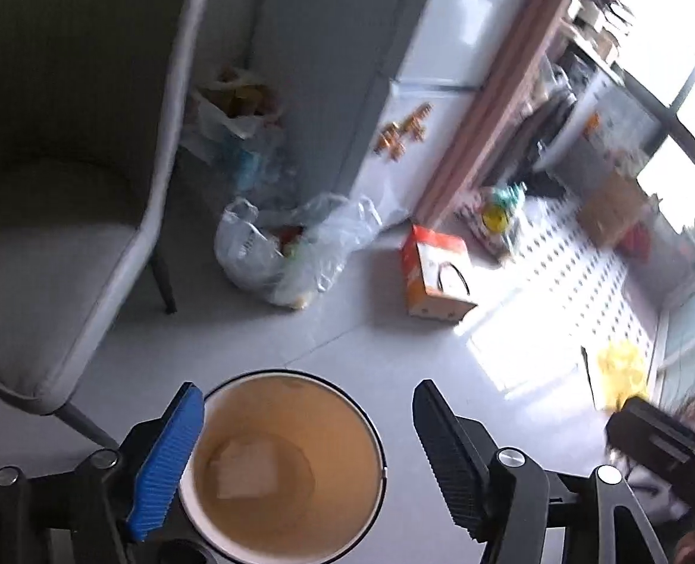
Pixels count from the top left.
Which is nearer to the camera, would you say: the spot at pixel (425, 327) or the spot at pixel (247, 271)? spot at pixel (247, 271)
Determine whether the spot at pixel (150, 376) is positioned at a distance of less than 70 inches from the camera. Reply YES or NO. YES.
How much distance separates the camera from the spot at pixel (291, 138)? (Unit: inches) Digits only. 38.2
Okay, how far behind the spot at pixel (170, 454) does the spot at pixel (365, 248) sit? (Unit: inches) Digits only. 43.7
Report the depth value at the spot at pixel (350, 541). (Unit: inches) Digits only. 13.0
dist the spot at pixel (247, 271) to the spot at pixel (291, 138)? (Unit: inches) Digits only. 16.2
